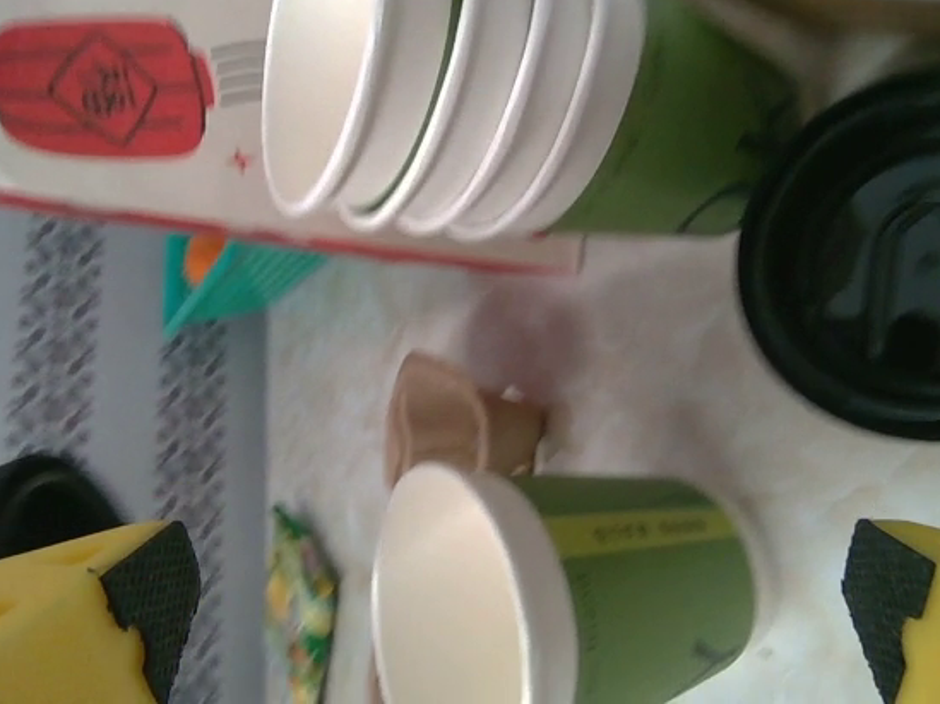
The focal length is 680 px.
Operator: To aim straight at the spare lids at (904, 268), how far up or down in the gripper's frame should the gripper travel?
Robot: 0.6 centimeters up.
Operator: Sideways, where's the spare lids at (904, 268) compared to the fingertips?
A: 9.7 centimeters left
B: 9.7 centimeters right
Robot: B: 9.7 centimeters right
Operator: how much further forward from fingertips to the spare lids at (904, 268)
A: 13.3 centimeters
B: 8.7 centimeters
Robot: B: 8.7 centimeters
